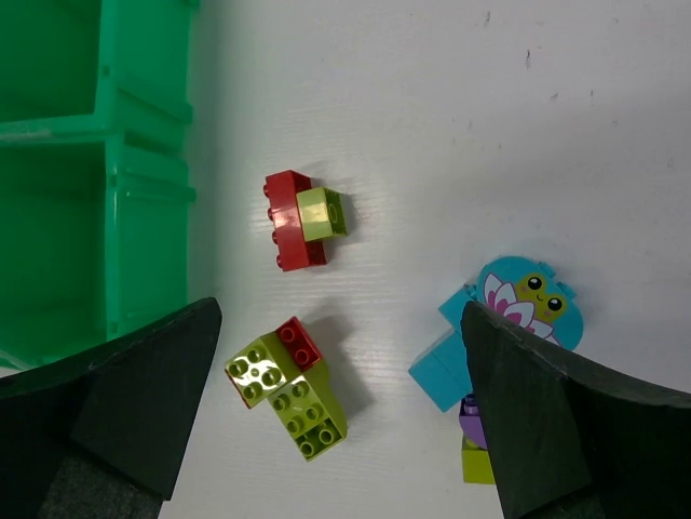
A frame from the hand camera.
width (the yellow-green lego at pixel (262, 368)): 0.04 m
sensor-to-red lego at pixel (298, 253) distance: 0.27 m
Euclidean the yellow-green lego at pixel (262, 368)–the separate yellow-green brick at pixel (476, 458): 0.13 m
